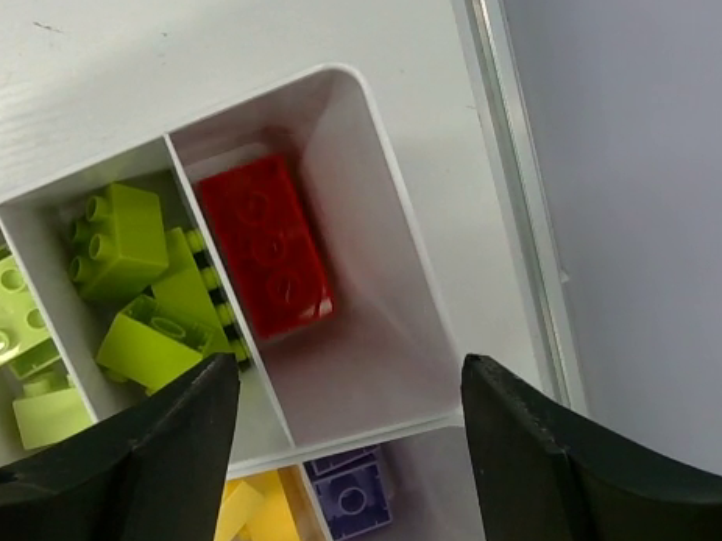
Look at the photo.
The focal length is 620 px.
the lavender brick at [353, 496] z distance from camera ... 27.3 centimeters
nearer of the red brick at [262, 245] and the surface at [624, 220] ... the red brick at [262, 245]
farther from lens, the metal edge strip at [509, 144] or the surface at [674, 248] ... the metal edge strip at [509, 144]
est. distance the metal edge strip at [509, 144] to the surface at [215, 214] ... 17.0 centimeters
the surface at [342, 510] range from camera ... 27.2 centimeters
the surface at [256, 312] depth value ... 23.8 centimeters
